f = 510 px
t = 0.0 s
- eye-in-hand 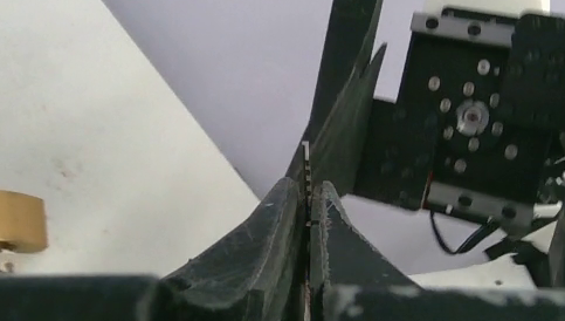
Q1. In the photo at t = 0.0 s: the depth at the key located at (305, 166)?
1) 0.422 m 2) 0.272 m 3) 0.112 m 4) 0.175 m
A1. 4

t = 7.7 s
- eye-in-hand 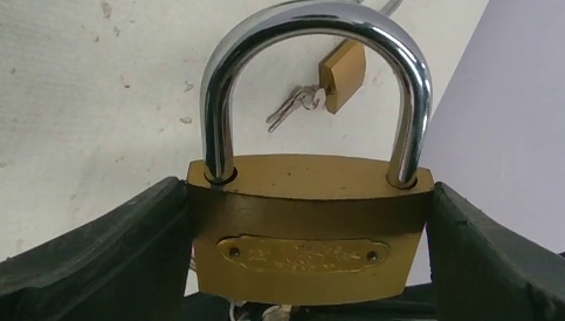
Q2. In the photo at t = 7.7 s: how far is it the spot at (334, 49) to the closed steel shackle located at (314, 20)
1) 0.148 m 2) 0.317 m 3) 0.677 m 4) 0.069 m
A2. 2

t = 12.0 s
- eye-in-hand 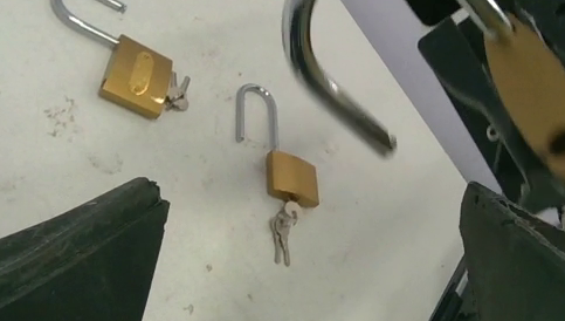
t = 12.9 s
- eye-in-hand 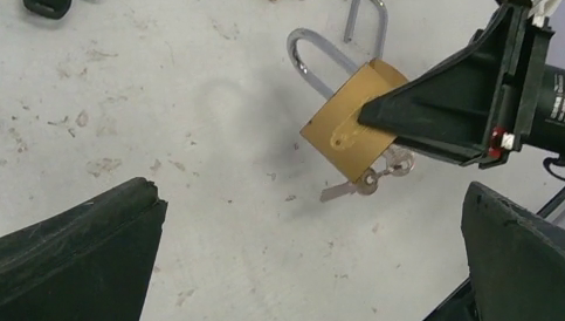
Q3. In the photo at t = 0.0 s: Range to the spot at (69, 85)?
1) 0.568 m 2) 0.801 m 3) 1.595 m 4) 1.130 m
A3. 1

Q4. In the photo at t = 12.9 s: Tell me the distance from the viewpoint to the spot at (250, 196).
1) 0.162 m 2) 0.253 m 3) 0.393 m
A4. 3

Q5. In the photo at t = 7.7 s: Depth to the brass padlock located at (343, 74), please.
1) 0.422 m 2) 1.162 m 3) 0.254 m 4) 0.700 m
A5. 1

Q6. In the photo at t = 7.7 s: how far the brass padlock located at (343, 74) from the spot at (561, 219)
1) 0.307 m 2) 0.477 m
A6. 2

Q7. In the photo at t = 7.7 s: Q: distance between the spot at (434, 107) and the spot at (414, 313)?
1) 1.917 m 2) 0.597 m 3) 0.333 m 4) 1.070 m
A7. 2

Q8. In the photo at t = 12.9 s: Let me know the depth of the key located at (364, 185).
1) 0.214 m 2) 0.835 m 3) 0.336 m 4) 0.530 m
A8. 3

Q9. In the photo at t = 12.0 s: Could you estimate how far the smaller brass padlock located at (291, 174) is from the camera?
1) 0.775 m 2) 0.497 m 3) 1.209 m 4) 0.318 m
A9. 2

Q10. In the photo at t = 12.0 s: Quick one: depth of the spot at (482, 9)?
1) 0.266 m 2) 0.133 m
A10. 2

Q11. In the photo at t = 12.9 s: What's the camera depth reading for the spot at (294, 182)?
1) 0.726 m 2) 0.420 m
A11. 2

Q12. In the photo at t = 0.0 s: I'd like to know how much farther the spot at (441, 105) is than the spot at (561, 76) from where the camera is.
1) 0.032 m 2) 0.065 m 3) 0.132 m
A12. 1

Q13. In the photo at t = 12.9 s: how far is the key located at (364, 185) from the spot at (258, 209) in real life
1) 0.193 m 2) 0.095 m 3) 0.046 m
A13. 2

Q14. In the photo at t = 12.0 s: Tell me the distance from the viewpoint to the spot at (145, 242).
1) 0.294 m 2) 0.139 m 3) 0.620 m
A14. 2

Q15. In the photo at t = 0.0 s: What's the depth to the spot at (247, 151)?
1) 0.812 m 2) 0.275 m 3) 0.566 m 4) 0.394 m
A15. 1

